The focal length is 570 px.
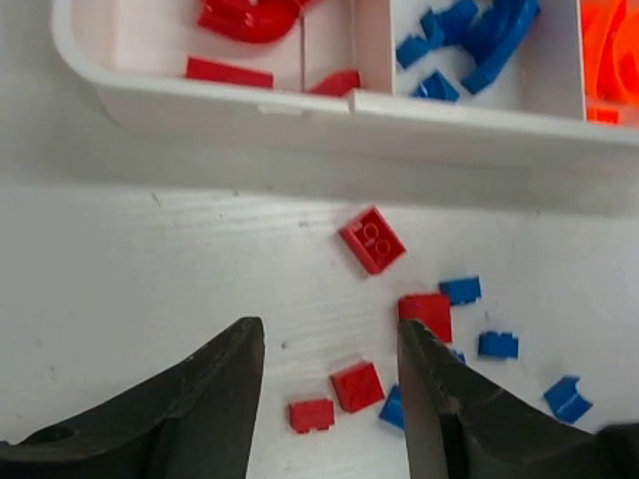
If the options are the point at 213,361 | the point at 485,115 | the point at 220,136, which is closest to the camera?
the point at 213,361

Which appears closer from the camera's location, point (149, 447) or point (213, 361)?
point (149, 447)

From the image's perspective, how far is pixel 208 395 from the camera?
95 mm

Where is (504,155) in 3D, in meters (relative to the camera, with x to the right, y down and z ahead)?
(0.077, -0.035, 0.235)

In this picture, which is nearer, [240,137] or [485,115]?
[485,115]

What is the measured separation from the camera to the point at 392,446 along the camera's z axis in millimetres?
229

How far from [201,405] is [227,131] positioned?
0.437 ft

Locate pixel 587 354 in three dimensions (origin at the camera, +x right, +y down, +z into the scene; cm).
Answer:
(12.9, 5.5, 26.3)

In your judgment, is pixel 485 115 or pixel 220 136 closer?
pixel 485 115

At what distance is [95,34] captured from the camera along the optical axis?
0.197m

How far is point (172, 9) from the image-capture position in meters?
0.226

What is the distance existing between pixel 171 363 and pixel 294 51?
0.132m

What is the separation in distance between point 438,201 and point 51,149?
0.154 m

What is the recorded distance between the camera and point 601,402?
10.29 inches

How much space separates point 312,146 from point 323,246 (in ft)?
0.132

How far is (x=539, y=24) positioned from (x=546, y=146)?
0.242 ft

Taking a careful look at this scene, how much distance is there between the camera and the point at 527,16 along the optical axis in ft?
0.753

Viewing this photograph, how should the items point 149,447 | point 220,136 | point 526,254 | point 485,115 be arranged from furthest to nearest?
point 526,254
point 220,136
point 485,115
point 149,447

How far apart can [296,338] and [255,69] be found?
108 millimetres

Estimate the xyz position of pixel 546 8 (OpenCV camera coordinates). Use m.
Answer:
(0.101, -0.103, 0.251)

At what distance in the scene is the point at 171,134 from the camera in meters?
0.216

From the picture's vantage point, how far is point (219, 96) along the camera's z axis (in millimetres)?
167

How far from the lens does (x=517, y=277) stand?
0.257 m
